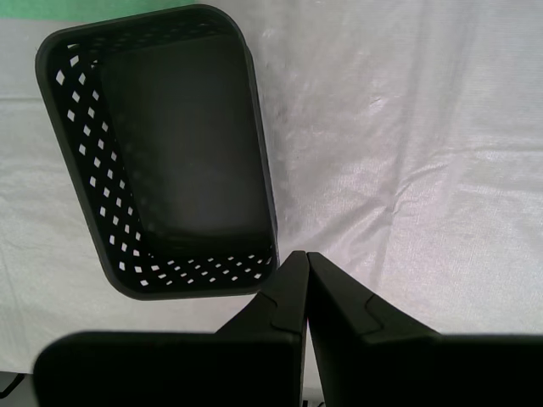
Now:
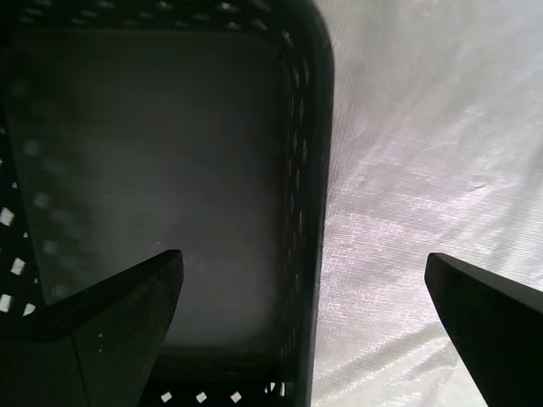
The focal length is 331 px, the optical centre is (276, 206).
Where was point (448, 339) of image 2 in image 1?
[384, 206]
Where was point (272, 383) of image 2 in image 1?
[270, 246]
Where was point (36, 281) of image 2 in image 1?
[131, 194]
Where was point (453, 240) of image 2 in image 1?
[371, 138]
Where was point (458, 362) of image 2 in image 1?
[394, 222]
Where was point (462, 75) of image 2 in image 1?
[349, 32]
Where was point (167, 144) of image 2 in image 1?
[189, 104]
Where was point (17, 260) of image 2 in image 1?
[121, 181]
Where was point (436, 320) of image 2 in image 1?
[374, 196]
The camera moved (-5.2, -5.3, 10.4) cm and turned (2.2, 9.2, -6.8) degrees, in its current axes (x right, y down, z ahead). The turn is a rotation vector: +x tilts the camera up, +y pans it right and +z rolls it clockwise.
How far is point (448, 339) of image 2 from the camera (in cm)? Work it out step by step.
Same point in image 1: (384, 206)
Lens distortion: small
Corrected for the turn = (384, 206) rotated by (-2.2, -9.2, 6.8) degrees = (326, 228)
Parallax in x = 326 - 448 = -122 px
Pixels from centre = 326 - 276 = 50 px
Depth = (focal length × move right - pixels from centre × move ahead) / parallax = (331 × (-5.2) - 50 × 10.4) / (-122) = (-1721.2 - 520) / (-122) = -2241.2 / (-122) = 18.4 cm
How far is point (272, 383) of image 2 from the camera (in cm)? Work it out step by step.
Same point in image 1: (270, 246)
Lens distortion: small
Corrected for the turn = (270, 246) rotated by (-2.2, -9.2, 6.8) degrees = (211, 256)
Parallax in y = 256 - 383 = -127 px
Pixels from centre = 256 - 206 = 50 px
Depth = (focal length × move down - pixels from centre × move ahead) / parallax = (331 × (-5.3) - 50 × 10.4) / (-127) = (-1754.3 - 520) / (-127) = -2274.3 / (-127) = 17.9 cm
